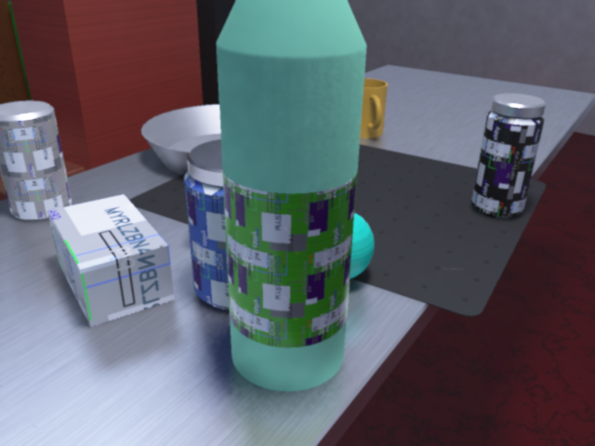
1. What distance separates the box located at (112, 258) from the camera?
[A] 66.8 centimeters [B] 158.5 centimeters [C] 102.9 centimeters [D] 43.4 centimeters
[D]
2. I'm trying to figure out if the can located at (32, 160) or point (524, 373) is closer to the camera. Which?
[A] point (524, 373) [B] the can located at (32, 160)
[B]
3. What is the Euclidean distance between the jar located at (508, 154) and point (245, 326)?
[A] 18.8 centimeters [B] 26.7 centimeters [C] 37.7 centimeters [D] 13.3 centimeters
[C]
4. Roughly how much farther back than point (259, 90) is the jar located at (508, 154)?
[A] 87.1 centimeters [B] 51.5 centimeters [C] 147.4 centimeters [D] 30.4 centimeters
[D]
5. Between the can located at (32, 160) and point (293, 291), how far is it?
[A] 38.1 centimeters [B] 17.6 centimeters [C] 8.1 centimeters [D] 82.5 centimeters
[A]
6. what is distance of point (245, 326) to the camera
[A] 77.9 centimeters [B] 37.4 centimeters [C] 17.9 centimeters
[B]
7. what's the real distance point (524, 373) to the box located at (112, 258)
[A] 134.3 centimeters [B] 72.8 centimeters
[A]
